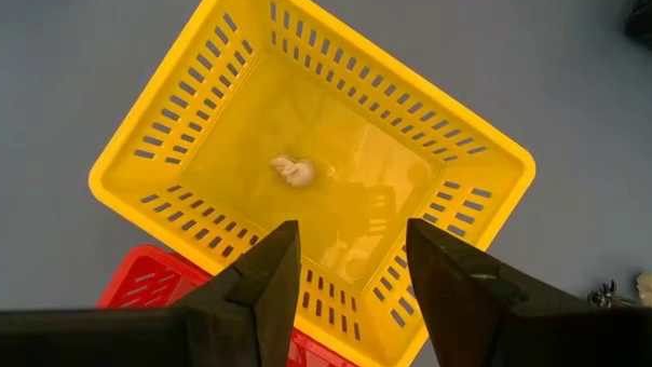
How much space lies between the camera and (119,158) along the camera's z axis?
14.0cm

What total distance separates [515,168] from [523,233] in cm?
8.1

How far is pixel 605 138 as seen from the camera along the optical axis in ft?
0.71

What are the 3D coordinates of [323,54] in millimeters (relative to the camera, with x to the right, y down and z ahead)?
(-1, -61, 166)

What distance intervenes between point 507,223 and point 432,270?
0.15m

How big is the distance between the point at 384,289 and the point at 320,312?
43 mm

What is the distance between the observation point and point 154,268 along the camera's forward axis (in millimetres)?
159

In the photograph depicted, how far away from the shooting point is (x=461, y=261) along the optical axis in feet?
0.25

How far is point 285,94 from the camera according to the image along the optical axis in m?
0.20

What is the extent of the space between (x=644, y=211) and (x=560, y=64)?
4.10 inches

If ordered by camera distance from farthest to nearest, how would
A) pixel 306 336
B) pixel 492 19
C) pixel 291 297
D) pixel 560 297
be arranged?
1. pixel 492 19
2. pixel 306 336
3. pixel 291 297
4. pixel 560 297

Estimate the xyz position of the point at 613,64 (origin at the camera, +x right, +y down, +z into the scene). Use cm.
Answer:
(17.5, -7.3, 21.5)

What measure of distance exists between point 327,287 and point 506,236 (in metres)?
0.11

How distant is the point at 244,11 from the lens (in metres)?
0.15

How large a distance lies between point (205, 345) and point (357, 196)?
16.4 centimetres

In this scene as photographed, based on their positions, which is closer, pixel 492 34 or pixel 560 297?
pixel 560 297

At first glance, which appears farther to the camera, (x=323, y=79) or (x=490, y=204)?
(x=323, y=79)

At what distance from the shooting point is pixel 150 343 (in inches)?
1.34

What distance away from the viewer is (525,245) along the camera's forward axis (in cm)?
21.3

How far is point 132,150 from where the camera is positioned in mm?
144

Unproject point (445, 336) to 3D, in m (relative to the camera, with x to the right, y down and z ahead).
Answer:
(0.027, 0.035, 0.081)

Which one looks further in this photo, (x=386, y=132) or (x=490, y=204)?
(x=386, y=132)

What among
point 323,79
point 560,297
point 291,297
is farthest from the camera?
point 323,79
